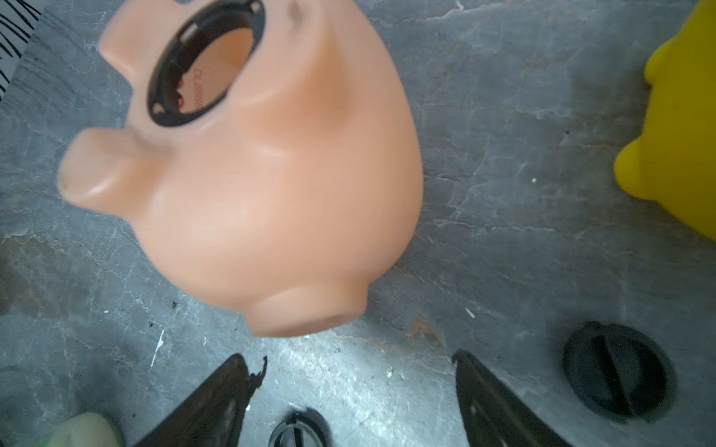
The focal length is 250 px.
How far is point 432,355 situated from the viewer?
132 millimetres

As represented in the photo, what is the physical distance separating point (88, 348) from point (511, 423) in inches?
11.22

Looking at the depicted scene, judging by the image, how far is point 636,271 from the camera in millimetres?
114

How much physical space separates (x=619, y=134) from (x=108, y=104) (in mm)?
368

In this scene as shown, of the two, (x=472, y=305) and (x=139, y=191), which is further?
(x=472, y=305)

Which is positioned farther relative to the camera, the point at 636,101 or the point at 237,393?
the point at 636,101

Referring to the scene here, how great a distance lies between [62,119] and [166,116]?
291 mm

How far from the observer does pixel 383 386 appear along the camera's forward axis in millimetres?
137

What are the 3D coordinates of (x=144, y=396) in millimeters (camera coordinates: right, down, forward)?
(-146, 116, 178)

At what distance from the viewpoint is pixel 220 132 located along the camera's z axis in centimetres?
6.2

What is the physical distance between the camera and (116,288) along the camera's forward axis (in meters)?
0.197

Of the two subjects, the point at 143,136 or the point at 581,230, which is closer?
the point at 143,136

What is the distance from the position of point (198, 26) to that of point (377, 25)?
12.4 cm

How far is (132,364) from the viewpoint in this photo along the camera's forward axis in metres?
0.184

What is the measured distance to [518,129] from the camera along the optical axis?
0.438 feet

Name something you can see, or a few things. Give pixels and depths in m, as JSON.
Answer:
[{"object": "pale pink pig", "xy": [248, 174], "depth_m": 0.062}]

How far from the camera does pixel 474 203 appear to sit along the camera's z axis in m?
0.135

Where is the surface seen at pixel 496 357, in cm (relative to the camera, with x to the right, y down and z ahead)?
(7.3, 6.3, 12.4)
